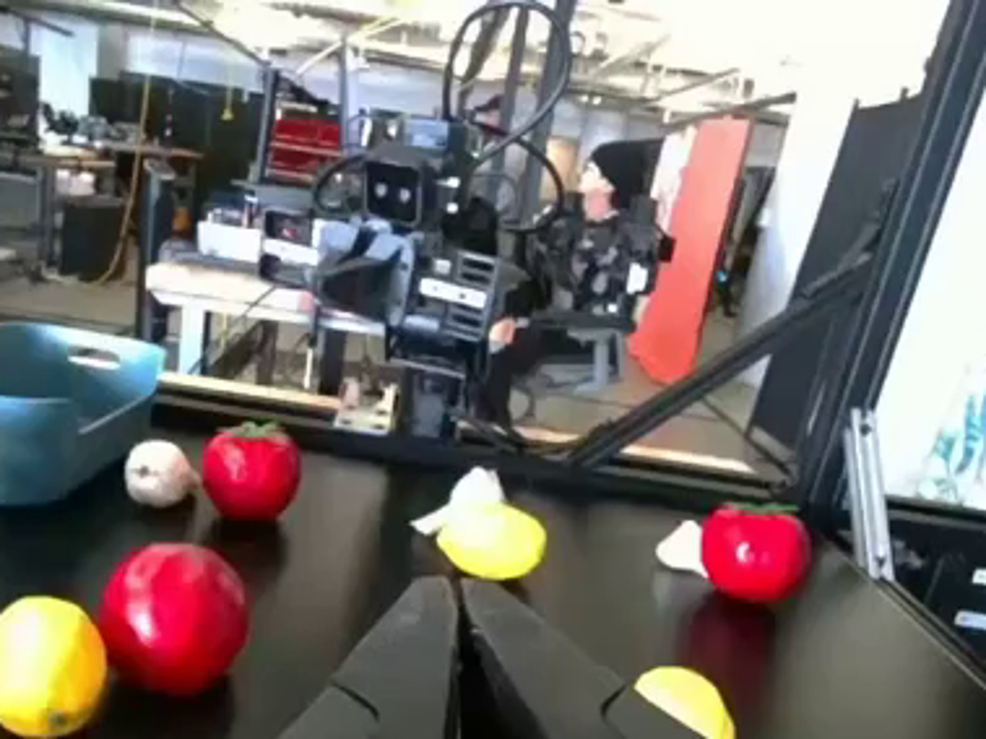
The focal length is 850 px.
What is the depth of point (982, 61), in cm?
63.5
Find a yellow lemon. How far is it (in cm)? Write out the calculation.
Pixel: (677, 688)
Endpoints: (650, 671), (732, 726)
Size in the image = sqrt((732 - 650)^2 + (726 - 671)^2) = 99 px
Actual size: about 4.1 cm
Distance from the camera = focal length * actual size / size in the image = 850 * 4.1 / 99 = 35.2 cm
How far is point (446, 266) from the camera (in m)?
0.578
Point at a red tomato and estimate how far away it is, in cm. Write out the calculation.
Pixel: (175, 597)
Endpoints: (171, 545), (171, 693)
Size in the image = 693 - 545 = 148 px
Actual size: about 6.7 cm
Distance from the camera = focal length * actual size / size in the image = 850 * 6.7 / 148 = 38.5 cm
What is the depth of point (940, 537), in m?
0.750
